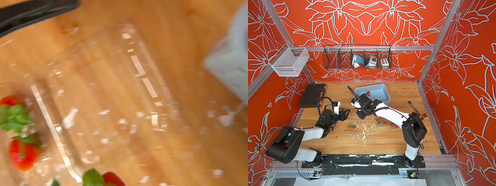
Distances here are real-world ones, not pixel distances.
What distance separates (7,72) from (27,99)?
32mm

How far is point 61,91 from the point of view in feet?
0.711

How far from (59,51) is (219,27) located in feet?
0.493

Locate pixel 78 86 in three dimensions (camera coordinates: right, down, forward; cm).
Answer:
(-4.3, -0.7, 21.7)

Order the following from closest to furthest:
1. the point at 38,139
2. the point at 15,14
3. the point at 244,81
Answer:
the point at 15,14
the point at 244,81
the point at 38,139

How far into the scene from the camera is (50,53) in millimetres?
218

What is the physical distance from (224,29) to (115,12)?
10.2 centimetres

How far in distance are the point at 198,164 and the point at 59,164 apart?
0.401 ft

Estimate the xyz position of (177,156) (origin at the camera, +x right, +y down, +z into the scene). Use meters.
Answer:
(0.045, 0.051, 0.217)

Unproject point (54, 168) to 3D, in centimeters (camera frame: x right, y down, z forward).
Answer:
(-6.4, 6.2, 21.4)

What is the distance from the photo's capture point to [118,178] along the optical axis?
0.308 ft

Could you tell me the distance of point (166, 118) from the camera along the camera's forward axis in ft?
0.714

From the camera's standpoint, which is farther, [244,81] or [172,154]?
[172,154]

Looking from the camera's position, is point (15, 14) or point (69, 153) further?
point (69, 153)

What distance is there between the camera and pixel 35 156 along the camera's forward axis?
0.198m

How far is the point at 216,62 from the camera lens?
7.49 inches

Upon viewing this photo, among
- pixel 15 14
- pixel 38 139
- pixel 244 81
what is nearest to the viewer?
pixel 15 14

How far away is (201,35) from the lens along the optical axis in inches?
8.69

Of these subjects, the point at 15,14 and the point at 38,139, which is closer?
the point at 15,14

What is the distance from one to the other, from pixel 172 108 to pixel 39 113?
12.2cm

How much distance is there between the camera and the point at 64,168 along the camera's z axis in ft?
0.704

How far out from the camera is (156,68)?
21.9 centimetres

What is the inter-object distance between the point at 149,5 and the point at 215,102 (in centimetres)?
10.2
